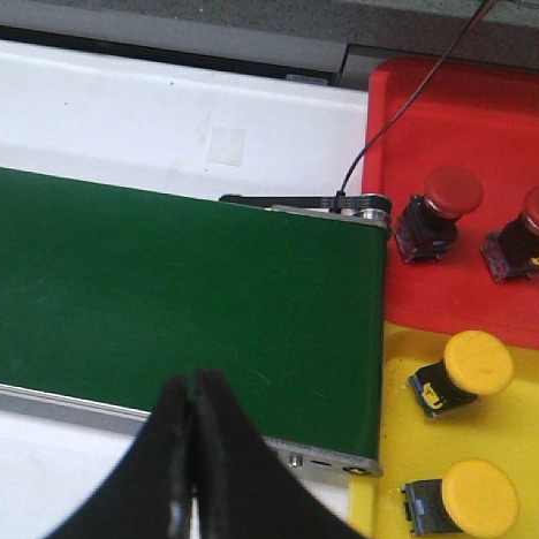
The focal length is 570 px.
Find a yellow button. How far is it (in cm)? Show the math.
Position in the image: (478, 494)
Endpoints: (455, 523), (504, 474)
Size in pixels = √((504 − 455)² + (523 − 474)²) = 69 px
Actual size ≈ 3.6 cm
Depth = focal length × actual size / size in pixels = 570 × 3.6 / 69 = 29.7 cm
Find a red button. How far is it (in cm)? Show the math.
Position in the image: (453, 190)
Endpoints: (425, 192), (481, 192)
Size in pixels = 481 − 425 = 56 px
Actual size ≈ 3.5 cm
Depth = focal length × actual size / size in pixels = 570 × 3.5 / 56 = 35.6 cm
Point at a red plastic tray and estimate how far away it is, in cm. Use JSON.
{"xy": [488, 121], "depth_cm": 49.8}
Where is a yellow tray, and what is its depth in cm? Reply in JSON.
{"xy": [511, 429], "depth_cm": 37.4}
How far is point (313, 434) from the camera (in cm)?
30.7
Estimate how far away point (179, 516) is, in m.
0.068
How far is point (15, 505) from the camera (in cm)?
35.6
